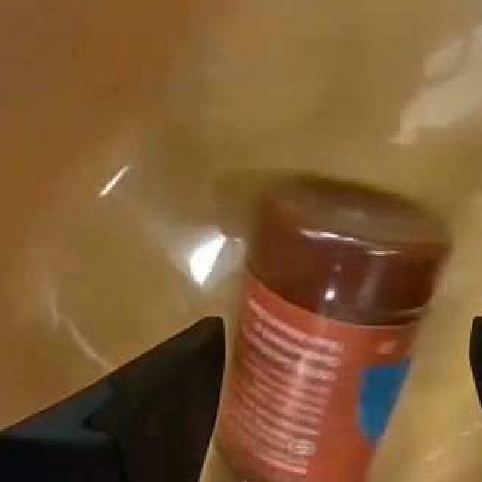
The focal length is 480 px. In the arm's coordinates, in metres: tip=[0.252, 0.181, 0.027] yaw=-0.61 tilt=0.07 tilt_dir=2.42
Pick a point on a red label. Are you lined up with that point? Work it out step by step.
Red label: at (321, 357)
Spot straight below the gripper: (353, 341)
Gap right in the picture: about -0.007 m
Gap up in the picture: about 0.005 m (measured parallel to the ground, though from here the point appears below the landing spot)
Picture right, in the arm's axes = (cos(yaw), sin(yaw)) = (cos(-0.61), sin(-0.61)) = (0.820, -0.573)
Picture up, in the arm's axes = (-sin(yaw), cos(yaw)) = (0.573, 0.820)
Move = gap right * picture right + gap up * picture up = -0.007 * (0.820, -0.573) + 0.005 * (0.573, 0.820) = (-0.003, 0.008) m
Target = tip + move = (0.252, 0.181) + (-0.003, 0.008) = (0.249, 0.189) m
Distance to move = sqrt((-0.003)^2 + 0.008^2) = 0.009 m
Lined up (within 0.02 m)? 0.009 < 0.02, so yes
